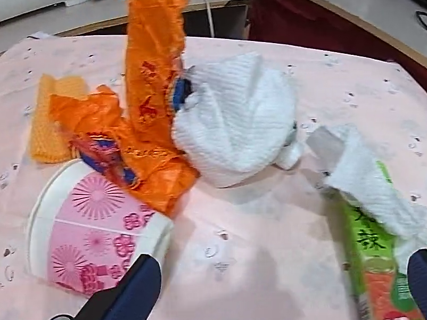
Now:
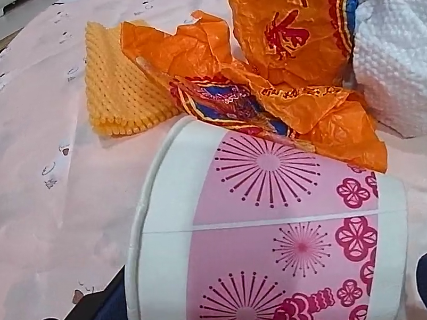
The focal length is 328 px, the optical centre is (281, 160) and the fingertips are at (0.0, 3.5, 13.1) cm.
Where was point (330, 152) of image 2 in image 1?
[146, 195]
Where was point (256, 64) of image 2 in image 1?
[133, 126]
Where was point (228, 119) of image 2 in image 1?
[100, 166]
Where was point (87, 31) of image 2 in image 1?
[40, 81]
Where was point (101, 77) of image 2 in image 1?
[42, 122]
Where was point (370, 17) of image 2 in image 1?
[197, 103]
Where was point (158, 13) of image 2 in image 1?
[95, 69]
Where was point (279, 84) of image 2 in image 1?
[145, 142]
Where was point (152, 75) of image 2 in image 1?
[62, 133]
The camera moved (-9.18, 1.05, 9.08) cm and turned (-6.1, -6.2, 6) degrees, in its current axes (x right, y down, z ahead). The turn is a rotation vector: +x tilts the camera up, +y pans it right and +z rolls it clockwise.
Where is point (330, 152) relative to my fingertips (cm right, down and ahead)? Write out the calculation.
Match in image 1: (146, 195)
Lens distortion: too large to triangulate
Depth ≈ 15.2 cm
Right of the camera = (x - centre x) × depth / focal length = (330 - 281) × 15.2 / 328 = 2.3 cm
Down from the camera = (y - centre y) × depth / focal length = (152 - 160) × 15.2 / 328 = -0.4 cm
Offset = (right, down, depth) - fingertips = (2.3, -0.4, 15.2) - (0.0, 3.5, 13.1) = (2.3, -3.9, 2.1) cm
Between the fingers? no
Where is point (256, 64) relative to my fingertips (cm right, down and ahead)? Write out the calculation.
Match in image 1: (133, 126)
Lens distortion: too large to triangulate
Depth ≈ 18.8 cm
Right of the camera ≈ -1.5 cm
Down from the camera ≈ -5.7 cm
Offset = (right, down, depth) - fingertips = (-1.5, -5.7, 18.8) - (0.0, 3.5, 13.1) = (-1.5, -9.2, 5.7) cm
Between the fingers? no
